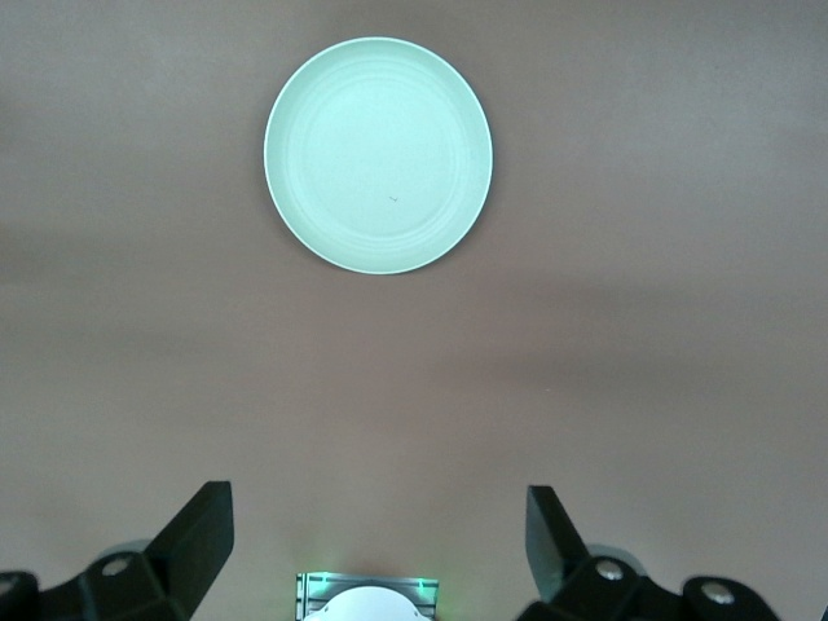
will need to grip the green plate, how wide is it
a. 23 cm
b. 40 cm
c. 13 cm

a.

